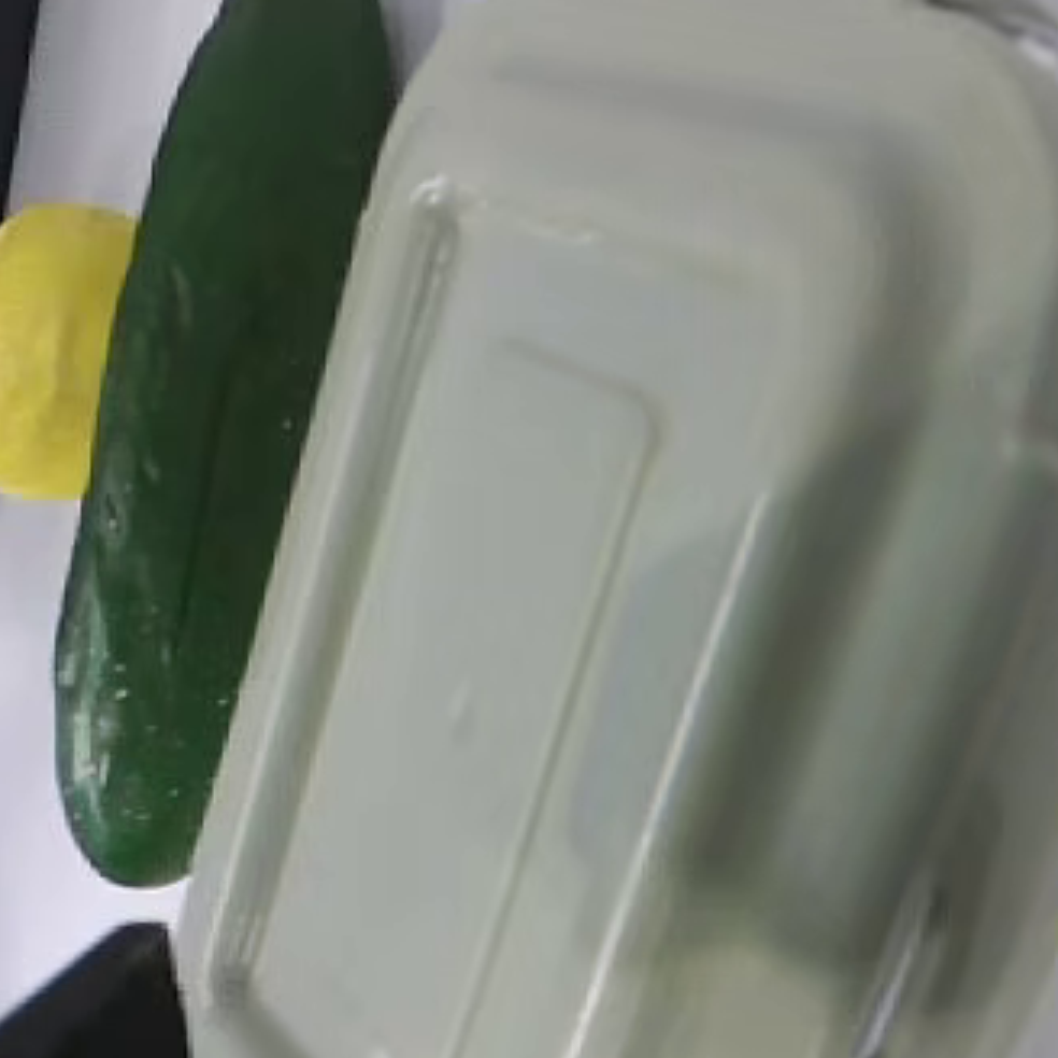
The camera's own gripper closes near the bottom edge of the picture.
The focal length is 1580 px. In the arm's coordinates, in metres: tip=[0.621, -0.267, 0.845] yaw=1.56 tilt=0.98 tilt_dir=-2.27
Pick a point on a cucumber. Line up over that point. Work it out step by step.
Cucumber: at (279, 114)
Where the gripper would land: (678, 1021)
Error right in the image: about -0.125 m
Error up in the image: about 0.136 m
Image right, in the arm's axes = (cos(yaw), sin(yaw)) = (cos(1.56), sin(1.56)) = (0.011, 1.000)
Image up, in the arm's axes = (-sin(yaw), cos(yaw)) = (-1.000, 0.011)
Move = error right * image right + error up * image up = -0.125 * (0.011, 1.000) + 0.136 * (-1.000, 0.011) = (-0.137, -0.124) m
Target = tip + move = (0.621, -0.267) + (-0.137, -0.124) = (0.484, -0.391) m
Distance to move = sqrt((-0.137)^2 + (-0.124)^2) = 0.185 m
Lined up to begin with (within 0.02 m)? 0.185 >= 0.02, so no
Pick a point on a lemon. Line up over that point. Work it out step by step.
Lemon: at (14, 372)
Where the gripper would land: (678, 1021)
Error right in the image: about -0.225 m
Error up in the image: about 0.118 m
Image right, in the arm's axes = (cos(yaw), sin(yaw)) = (cos(1.56), sin(1.56)) = (0.011, 1.000)
Image up, in the arm's axes = (-sin(yaw), cos(yaw)) = (-1.000, 0.011)
Move = error right * image right + error up * image up = -0.225 * (0.011, 1.000) + 0.118 * (-1.000, 0.011) = (-0.120, -0.224) m
Target = tip + move = (0.621, -0.267) + (-0.120, -0.224) = (0.501, -0.491) m
Distance to move = sqrt((-0.120)^2 + (-0.224)^2) = 0.254 m
Lined up to begin with (within 0.02 m)? 0.254 >= 0.02, so no
